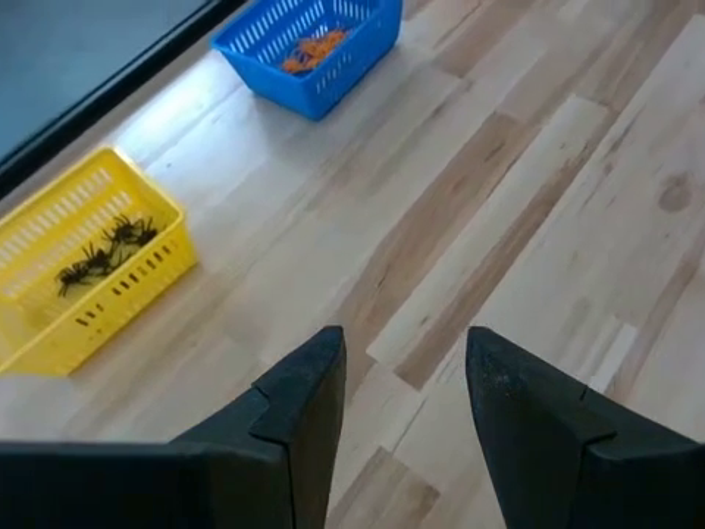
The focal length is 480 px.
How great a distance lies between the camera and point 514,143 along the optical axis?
0.378 metres

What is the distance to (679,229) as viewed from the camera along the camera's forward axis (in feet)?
1.044

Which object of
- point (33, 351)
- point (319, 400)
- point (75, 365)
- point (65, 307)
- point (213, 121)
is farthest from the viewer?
point (213, 121)

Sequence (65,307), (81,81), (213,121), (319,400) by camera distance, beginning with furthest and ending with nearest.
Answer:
(81,81) > (213,121) > (65,307) > (319,400)

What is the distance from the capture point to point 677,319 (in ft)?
0.949

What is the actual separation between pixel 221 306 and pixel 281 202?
3.83 inches

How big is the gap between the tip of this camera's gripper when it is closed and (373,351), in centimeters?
20.8

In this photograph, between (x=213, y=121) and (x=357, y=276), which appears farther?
(x=213, y=121)

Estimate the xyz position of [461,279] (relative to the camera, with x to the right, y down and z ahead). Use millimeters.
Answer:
(76, 11, 328)

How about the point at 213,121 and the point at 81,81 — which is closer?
the point at 213,121

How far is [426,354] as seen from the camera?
30.6cm

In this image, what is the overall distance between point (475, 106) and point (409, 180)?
95 mm

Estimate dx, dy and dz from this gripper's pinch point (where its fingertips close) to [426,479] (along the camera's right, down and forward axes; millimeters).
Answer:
(29, 104, 162)

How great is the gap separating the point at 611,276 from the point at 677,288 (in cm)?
4.0

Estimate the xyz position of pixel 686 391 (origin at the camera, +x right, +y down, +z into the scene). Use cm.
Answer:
(19.5, 7.4, 26.9)

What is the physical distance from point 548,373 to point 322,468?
0.041m

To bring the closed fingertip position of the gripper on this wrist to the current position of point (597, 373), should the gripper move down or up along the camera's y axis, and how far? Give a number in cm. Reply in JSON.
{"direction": "down", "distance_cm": 4.6}

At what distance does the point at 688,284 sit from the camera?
29.9cm

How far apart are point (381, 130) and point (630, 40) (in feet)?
0.782

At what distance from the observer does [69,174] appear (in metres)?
0.359

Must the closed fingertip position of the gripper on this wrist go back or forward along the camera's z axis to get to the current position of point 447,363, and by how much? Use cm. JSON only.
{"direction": "forward", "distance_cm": 19.2}

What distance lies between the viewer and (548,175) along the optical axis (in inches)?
14.09

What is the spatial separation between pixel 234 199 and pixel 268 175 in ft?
0.113

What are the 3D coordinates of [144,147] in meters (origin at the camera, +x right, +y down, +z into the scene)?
(-0.193, -0.108, 0.446)

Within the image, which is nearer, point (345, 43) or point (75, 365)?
point (75, 365)

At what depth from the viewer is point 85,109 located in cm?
46.5

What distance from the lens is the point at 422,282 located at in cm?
33.2
